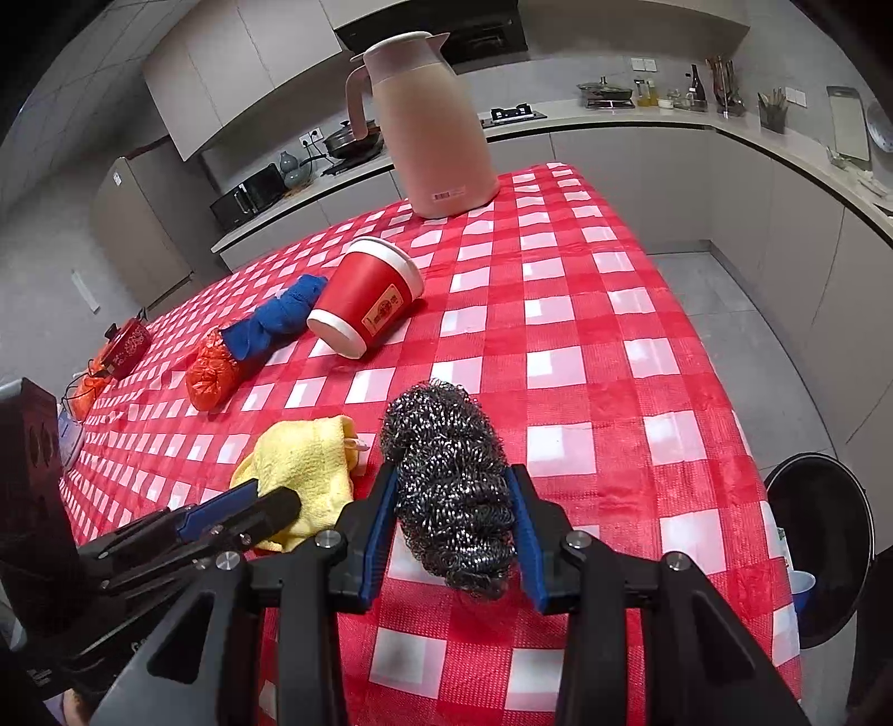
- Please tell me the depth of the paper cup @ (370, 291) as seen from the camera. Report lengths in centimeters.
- approximately 23.7 cm
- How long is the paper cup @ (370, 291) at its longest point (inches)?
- approximately 3.6 in
